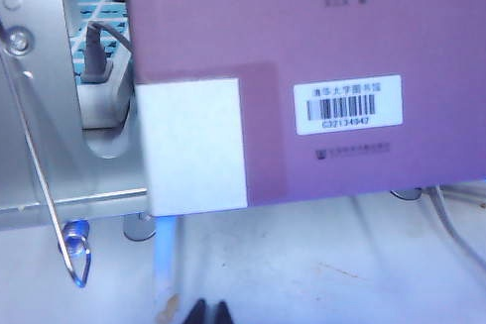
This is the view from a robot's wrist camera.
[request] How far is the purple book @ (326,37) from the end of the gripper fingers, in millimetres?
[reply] 99 mm
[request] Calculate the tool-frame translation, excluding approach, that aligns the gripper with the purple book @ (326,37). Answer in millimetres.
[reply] right by 33 mm; up by 31 mm
